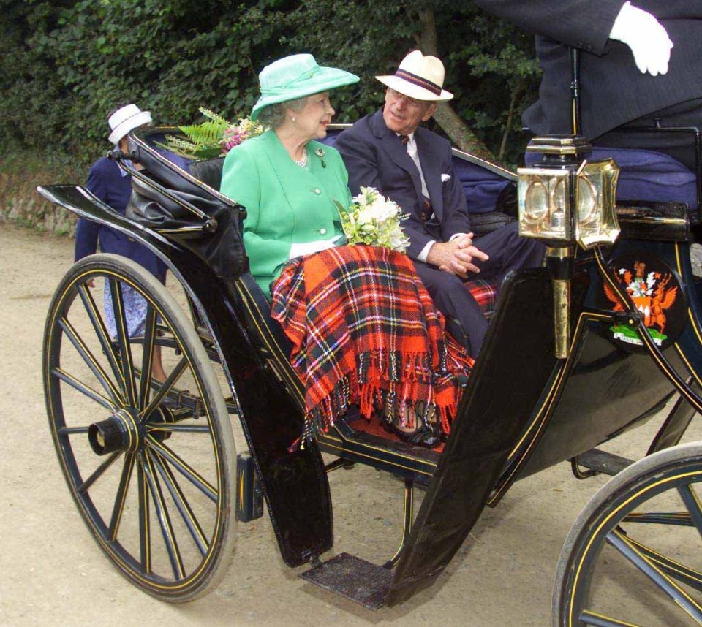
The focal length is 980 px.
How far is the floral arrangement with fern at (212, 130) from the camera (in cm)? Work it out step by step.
Edge pixels: (161, 145), (262, 127)
Physical size ~ 39.0 cm
Size in pixels = sqrt((262 - 161)**2 + (145 - 127)**2) = 103 px
Depth = focal length * physical size / size in pixels = 980 * 39.0 / 103 = 371.1 cm
